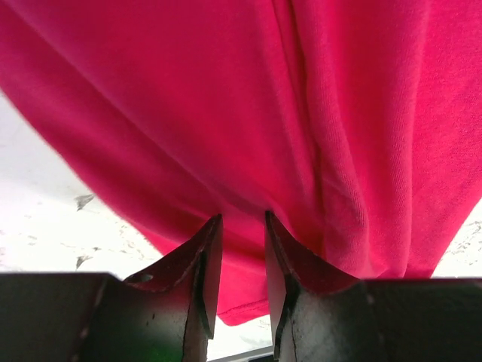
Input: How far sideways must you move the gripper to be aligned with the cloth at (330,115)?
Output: Right: 1.3 inches.
